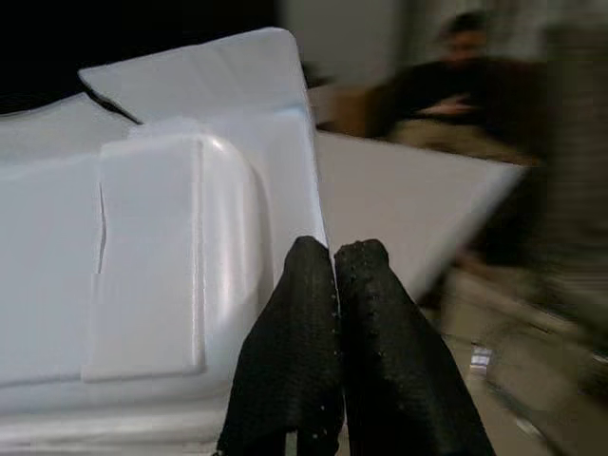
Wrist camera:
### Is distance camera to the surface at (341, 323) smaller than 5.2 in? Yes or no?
Yes

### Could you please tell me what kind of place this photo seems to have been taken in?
An indoor room

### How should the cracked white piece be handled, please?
Gently, avoiding the cracked parts

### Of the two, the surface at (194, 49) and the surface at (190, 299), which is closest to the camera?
The surface at (190, 299) is the nearer one.

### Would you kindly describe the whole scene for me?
Two dark gripper fingers are in front of a white, molded piece that has cracks in it. Behind it is a pale flat surface, and a person in a dark top is sitting in the blurry background. The room is rather dim, and part of the floor can be seen on the right.

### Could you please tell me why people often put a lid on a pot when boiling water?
A lid keeps the heat in, so the water boils sooner.

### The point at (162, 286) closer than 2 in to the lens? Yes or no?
No

